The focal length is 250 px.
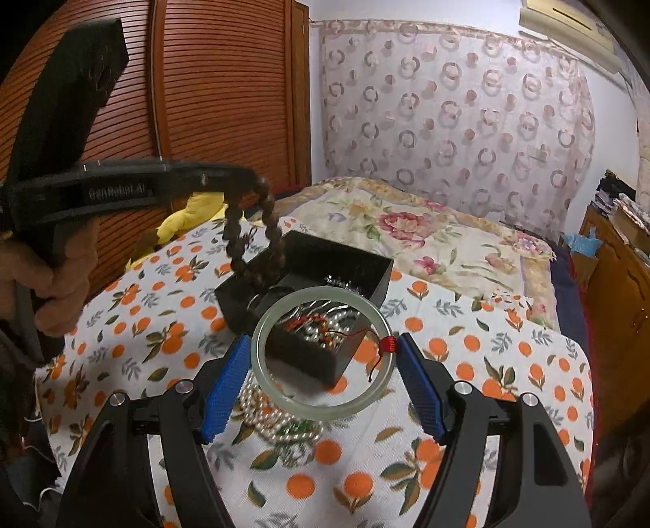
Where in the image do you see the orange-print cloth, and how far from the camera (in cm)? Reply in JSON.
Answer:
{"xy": [508, 362], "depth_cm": 20.2}

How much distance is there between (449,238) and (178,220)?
993 millimetres

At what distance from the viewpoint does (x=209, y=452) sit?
0.485 ft

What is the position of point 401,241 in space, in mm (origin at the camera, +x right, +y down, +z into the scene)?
(300, -128, 932)

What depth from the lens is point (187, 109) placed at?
2.142 ft

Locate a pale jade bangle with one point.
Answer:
[321,351]

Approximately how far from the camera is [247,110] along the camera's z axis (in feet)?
2.903

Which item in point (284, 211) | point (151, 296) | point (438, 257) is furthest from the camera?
point (284, 211)

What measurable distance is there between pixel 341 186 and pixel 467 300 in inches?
44.47

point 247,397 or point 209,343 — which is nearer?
point 247,397

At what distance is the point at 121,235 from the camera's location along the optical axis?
25.68 inches

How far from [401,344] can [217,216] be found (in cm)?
65.5

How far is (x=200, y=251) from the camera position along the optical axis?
0.375 m

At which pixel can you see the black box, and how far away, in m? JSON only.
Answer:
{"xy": [368, 280], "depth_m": 0.270}

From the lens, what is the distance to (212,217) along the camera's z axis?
24.84 inches

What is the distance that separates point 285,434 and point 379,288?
0.149 m

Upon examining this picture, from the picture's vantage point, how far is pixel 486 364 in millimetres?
204

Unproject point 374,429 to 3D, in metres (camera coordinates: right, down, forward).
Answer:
(0.040, 0.123, 0.169)

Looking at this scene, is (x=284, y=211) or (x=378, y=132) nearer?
(x=284, y=211)

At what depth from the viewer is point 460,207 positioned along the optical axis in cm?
176.1

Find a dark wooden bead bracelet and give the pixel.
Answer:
(254,232)
